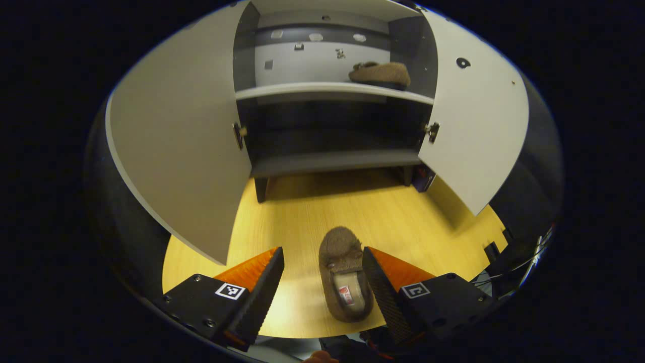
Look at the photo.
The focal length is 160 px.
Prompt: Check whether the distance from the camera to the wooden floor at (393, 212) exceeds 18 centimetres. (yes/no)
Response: Yes

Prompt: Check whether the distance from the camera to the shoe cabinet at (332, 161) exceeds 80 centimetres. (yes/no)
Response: No

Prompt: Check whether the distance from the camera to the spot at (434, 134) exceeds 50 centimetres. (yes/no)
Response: No

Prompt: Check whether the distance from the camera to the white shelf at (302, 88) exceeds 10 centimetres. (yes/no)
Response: Yes

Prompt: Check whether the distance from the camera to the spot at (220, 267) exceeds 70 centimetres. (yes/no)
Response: No

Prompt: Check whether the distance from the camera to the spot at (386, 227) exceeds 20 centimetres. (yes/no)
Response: Yes

